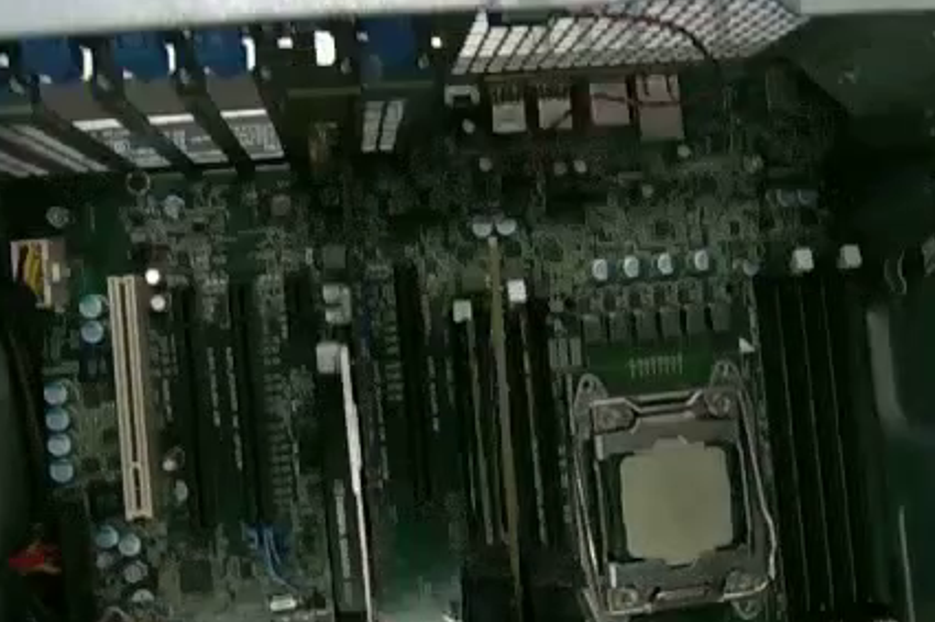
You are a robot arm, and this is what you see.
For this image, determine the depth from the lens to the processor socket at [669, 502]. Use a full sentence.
Relative to the camera, the processor socket at [669, 502] sits at a depth of 33.3 cm.
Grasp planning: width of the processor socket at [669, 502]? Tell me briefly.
Width-wise, the processor socket at [669, 502] comes in at 7.2 cm.
